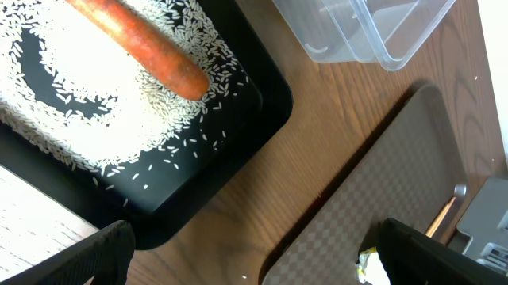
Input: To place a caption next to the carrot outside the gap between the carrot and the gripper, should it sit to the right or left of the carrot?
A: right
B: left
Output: B
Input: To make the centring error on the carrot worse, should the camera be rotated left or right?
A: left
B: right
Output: B
